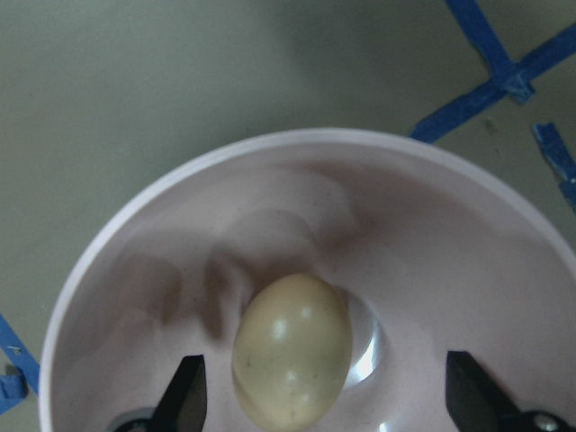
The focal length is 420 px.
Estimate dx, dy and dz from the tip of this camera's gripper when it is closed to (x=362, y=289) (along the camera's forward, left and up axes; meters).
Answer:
(0.007, -0.016, 0.029)

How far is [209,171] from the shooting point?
0.353ft

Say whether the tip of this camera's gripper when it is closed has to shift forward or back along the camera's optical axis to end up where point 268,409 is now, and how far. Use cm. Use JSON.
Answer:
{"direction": "back", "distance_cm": 2.1}

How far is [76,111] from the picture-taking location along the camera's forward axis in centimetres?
16.9

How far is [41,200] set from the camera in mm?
174

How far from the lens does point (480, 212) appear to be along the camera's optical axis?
11.0cm

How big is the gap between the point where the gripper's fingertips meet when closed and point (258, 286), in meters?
0.040

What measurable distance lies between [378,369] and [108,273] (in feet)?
0.367

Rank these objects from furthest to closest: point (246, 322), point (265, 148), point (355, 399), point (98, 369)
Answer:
point (355, 399) > point (246, 322) > point (98, 369) > point (265, 148)

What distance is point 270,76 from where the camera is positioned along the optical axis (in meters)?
0.165

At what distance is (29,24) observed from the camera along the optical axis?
0.543ft

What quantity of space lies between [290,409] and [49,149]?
0.456 feet

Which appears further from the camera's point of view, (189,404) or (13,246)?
(13,246)

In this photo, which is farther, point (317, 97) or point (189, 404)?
point (317, 97)

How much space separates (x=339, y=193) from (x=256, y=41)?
0.070 meters

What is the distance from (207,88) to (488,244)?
0.386 ft

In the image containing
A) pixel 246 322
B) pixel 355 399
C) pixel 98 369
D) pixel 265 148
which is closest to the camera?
pixel 265 148

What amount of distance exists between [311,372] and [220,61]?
0.121m

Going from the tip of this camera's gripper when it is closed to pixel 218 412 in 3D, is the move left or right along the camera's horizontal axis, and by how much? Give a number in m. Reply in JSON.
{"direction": "left", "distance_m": 0.041}

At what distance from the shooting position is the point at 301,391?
0.451 feet

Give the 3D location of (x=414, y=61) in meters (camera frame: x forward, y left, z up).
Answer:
(0.163, -0.048, 0.060)

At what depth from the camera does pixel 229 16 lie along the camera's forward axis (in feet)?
0.535

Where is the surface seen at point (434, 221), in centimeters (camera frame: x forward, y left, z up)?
(13.0, -4.5, -0.2)

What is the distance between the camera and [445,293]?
0.486ft

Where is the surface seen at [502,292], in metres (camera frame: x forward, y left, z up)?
(0.125, -0.063, -0.023)

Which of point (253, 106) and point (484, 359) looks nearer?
point (484, 359)

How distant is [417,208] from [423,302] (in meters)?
0.046
